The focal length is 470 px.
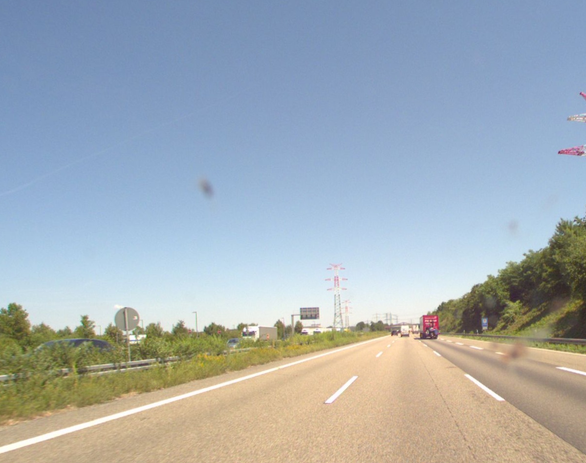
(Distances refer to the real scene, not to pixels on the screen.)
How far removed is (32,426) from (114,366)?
19.0 feet

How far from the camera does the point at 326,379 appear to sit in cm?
1459

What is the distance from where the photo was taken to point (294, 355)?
29.2 metres

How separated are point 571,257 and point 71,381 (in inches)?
1499

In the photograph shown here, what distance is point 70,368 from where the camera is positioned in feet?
41.2

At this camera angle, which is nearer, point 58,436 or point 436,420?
point 436,420

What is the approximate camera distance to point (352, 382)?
1342 cm

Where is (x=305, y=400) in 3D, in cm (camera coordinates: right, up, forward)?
(26, -367, 1018)

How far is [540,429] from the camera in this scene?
19.9 ft

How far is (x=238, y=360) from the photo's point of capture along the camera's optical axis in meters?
20.6

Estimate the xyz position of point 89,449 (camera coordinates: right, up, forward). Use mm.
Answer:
(-2672, -2912, 6662)

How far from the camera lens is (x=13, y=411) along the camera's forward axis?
9.56 meters

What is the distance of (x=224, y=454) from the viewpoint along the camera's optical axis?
580cm

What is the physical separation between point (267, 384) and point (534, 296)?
69.2m

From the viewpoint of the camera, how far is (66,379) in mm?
11885

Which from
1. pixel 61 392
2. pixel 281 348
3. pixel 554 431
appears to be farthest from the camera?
pixel 281 348

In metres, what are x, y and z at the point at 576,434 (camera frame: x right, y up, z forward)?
(3.83, -2.67, 5.47)

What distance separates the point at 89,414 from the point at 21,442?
7.82ft

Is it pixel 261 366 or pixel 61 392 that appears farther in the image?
pixel 261 366

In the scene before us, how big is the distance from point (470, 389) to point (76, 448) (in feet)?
27.4

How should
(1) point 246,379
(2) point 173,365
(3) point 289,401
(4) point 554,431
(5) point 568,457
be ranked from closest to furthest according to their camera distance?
(5) point 568,457 → (4) point 554,431 → (3) point 289,401 → (1) point 246,379 → (2) point 173,365

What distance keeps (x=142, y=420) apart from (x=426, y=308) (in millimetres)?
70727

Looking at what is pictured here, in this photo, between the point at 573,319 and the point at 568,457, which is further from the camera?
the point at 573,319
